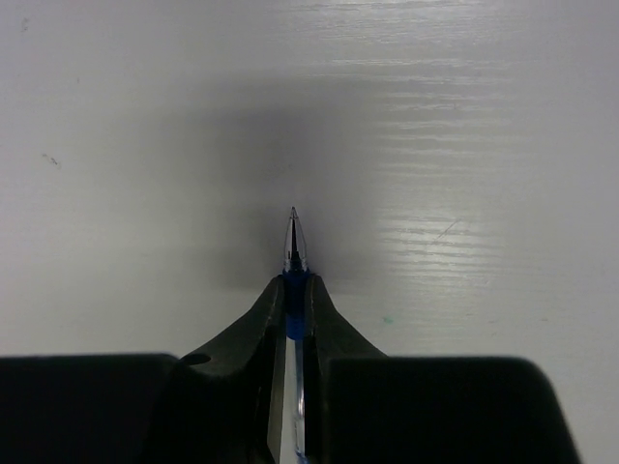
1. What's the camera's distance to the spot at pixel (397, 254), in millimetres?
146 millimetres
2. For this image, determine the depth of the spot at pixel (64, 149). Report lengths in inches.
5.4 inches
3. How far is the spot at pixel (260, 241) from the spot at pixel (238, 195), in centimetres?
1.9 centimetres
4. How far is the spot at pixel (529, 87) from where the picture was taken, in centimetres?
11.8 centimetres
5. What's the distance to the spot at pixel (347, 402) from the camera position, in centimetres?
3.1 centimetres
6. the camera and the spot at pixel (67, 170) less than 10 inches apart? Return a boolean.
True
